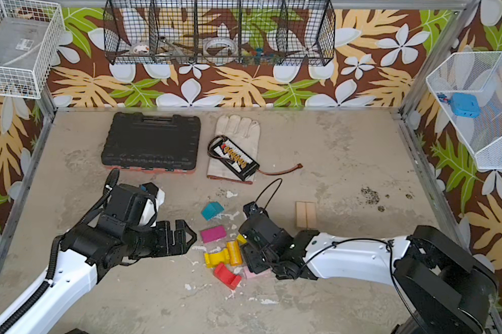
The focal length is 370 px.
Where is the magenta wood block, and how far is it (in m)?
(217, 232), 0.953 m
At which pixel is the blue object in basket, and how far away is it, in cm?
(466, 104), 87.4 cm
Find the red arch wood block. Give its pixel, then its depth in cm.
(221, 271), 87.3 cm
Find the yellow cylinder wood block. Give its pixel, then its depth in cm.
(210, 259), 89.0 cm
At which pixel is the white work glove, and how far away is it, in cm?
(244, 133), 115.1 cm
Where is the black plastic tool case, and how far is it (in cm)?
(138, 141), 109.1 cm
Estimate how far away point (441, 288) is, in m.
0.461
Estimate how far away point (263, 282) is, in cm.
87.9
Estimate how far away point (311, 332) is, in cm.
81.1
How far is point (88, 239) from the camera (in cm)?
57.2
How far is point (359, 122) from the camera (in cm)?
120.7
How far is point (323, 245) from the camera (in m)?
0.619
